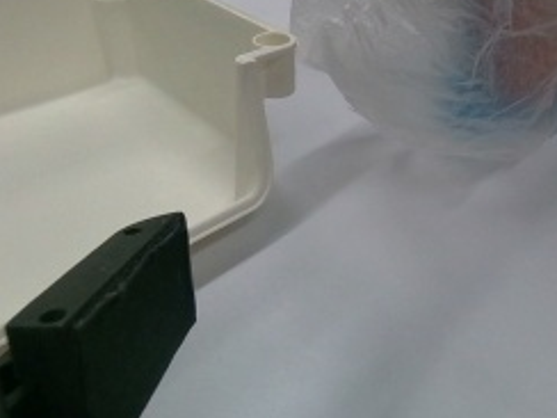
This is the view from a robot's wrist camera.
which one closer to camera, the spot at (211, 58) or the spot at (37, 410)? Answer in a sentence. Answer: Looking at the spot at (211, 58) and the spot at (37, 410), the camera sits closer to the spot at (37, 410).
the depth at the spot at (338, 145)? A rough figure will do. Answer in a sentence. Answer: The spot at (338, 145) appears at a camera distance of 30 cm.
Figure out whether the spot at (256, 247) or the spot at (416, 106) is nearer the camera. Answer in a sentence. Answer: In this photo, of the spot at (416, 106) and the spot at (256, 247), the one closer to the camera is the spot at (416, 106).
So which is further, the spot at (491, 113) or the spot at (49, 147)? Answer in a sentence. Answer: Of the spot at (491, 113) and the spot at (49, 147), the one farther from the camera is the spot at (49, 147).
